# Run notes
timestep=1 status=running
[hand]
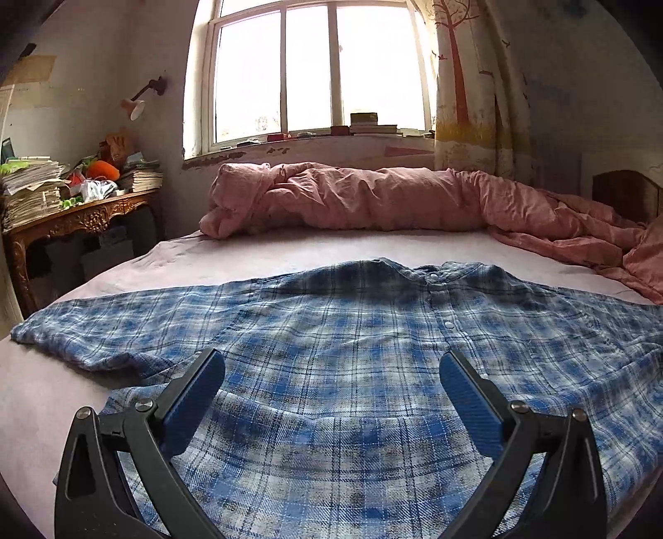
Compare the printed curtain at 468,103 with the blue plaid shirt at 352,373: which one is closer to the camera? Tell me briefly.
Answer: The blue plaid shirt is in front.
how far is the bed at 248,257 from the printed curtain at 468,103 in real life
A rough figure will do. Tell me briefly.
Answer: Around 96 centimeters.
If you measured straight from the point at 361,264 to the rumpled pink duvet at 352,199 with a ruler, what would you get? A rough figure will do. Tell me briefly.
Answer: About 42 centimeters, straight-line.
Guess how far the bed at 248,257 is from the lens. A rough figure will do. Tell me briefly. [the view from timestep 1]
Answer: Depth: 54 centimeters.
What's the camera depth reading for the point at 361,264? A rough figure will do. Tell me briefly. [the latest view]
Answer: Roughly 35 centimeters.
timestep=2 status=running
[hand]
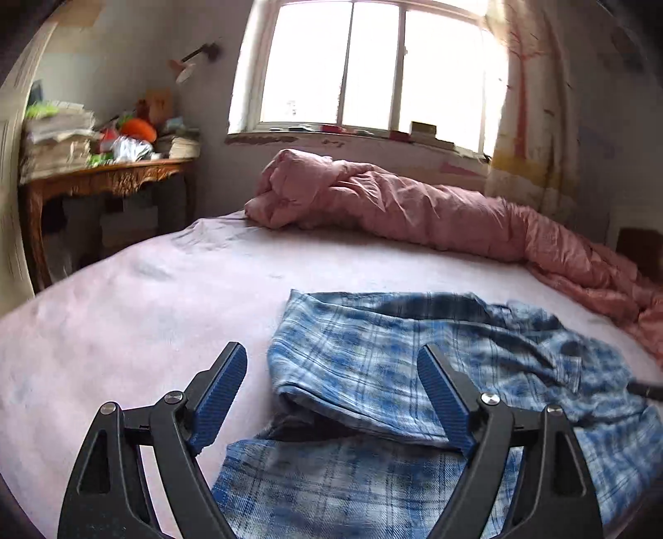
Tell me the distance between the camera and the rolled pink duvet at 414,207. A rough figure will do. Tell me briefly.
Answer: About 69 centimeters from the camera.
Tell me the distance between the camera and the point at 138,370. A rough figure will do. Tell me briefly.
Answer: About 18 centimeters from the camera.
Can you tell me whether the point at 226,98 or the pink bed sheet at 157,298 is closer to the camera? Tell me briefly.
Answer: Going with the pink bed sheet at 157,298.
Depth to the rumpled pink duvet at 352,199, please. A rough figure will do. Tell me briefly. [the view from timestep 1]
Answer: Estimated at 71 centimeters.
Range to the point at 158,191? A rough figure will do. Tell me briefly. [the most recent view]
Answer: Approximately 106 centimeters.
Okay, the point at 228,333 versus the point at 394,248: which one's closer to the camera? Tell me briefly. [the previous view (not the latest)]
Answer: The point at 228,333.
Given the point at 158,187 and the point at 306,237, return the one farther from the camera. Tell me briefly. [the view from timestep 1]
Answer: The point at 158,187 is more distant.
